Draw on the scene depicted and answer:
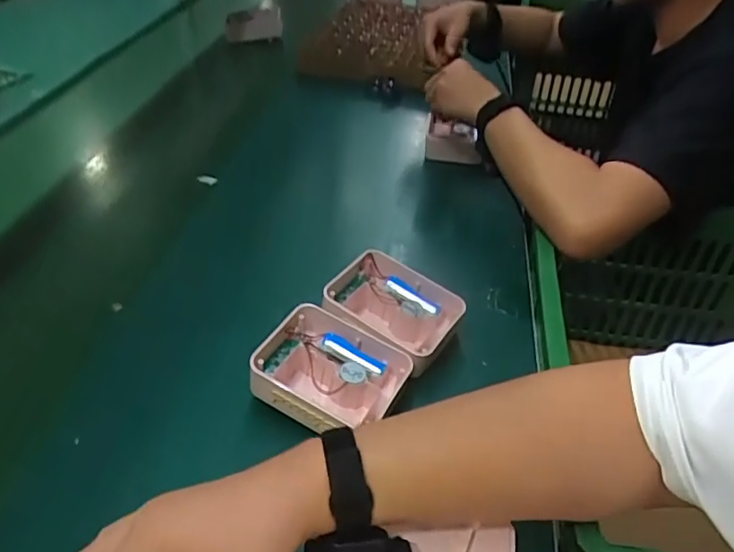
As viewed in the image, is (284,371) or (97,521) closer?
(284,371)

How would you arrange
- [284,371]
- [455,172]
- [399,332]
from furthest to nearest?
[455,172]
[399,332]
[284,371]

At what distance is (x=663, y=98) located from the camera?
2.038 ft

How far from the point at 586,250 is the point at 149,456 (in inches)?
38.17

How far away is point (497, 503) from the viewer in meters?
0.378

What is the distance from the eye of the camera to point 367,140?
3.974 ft

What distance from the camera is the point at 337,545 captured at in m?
0.361

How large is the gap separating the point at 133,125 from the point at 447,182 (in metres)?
1.158

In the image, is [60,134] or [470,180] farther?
[60,134]

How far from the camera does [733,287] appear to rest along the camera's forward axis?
73.7 cm

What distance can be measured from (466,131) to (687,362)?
576mm

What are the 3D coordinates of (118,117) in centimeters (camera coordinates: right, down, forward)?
(-72.3, -46.0, 168.6)

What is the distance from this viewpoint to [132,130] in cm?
171.7

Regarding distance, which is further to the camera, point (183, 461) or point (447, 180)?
point (183, 461)

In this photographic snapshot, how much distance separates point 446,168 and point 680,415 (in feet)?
2.054

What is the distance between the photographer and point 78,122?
67.82 inches

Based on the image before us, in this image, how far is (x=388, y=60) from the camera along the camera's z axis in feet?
3.689

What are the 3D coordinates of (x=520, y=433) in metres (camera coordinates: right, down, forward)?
(0.098, 0.100, 0.370)

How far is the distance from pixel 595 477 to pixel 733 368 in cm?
10.6

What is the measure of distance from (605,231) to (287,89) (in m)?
0.793

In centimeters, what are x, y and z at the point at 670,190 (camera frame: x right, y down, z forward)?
(32.9, -9.2, 62.6)

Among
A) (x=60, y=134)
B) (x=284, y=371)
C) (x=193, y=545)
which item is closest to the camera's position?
(x=193, y=545)

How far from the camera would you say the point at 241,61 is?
4.055 feet
